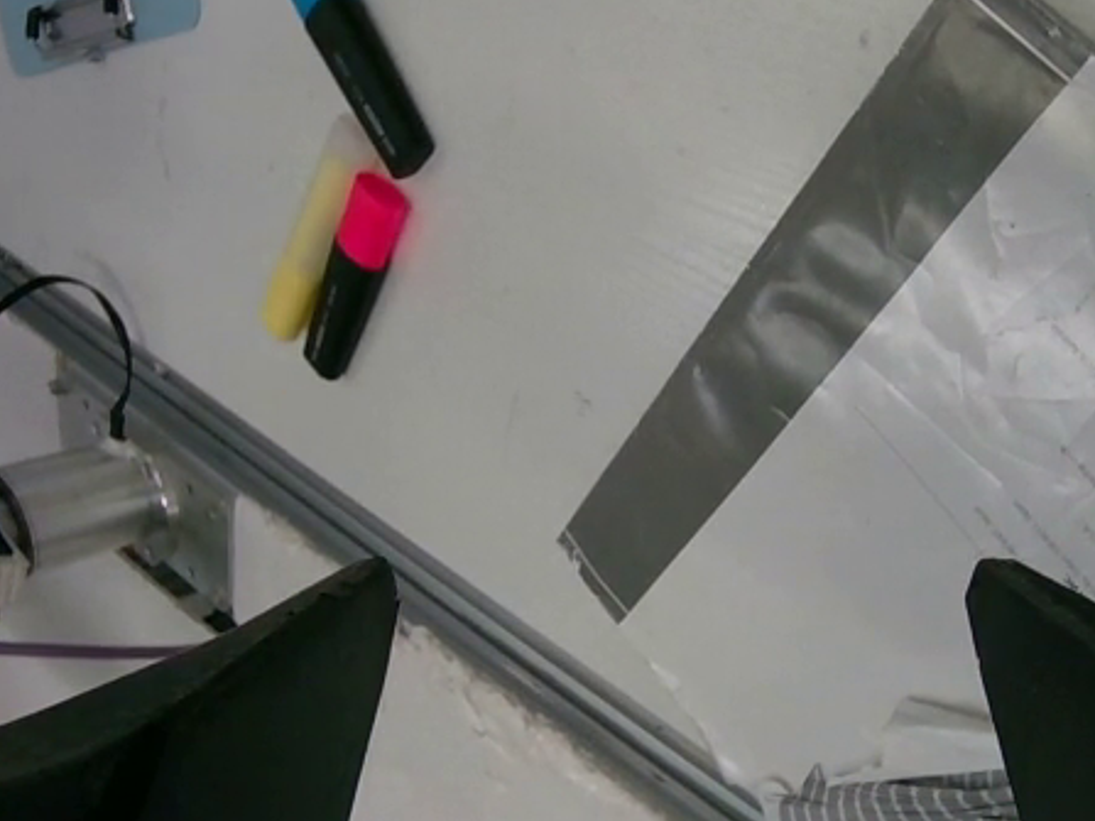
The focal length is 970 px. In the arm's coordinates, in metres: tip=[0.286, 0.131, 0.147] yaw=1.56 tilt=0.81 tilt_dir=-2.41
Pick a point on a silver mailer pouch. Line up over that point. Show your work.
Silver mailer pouch: pixel (1044, 405)
Going straight down, the gripper lands at: (989, 399)
Offset right in the image ~ 0.015 m
Offset up in the image ~ 0.000 m
Image right, in the arm's axes = (cos(yaw), sin(yaw)) = (cos(1.56), sin(1.56)) = (0.011, 1.000)
Image up, in the arm's axes = (-sin(yaw), cos(yaw)) = (-1.000, 0.011)
Move = offset right * image right + offset up * image up = 0.015 * (0.011, 1.000) + 0.000 * (-1.000, 0.011) = (0.000, 0.015) m
New position = tip + move = (0.286, 0.131) + (0.000, 0.015) = (0.286, 0.146) m
Length of the move = sqrt(0.000**2 + 0.015**2) = 0.015 m
Lined up before moving (within 0.02 m)? 0.015 < 0.02, so yes
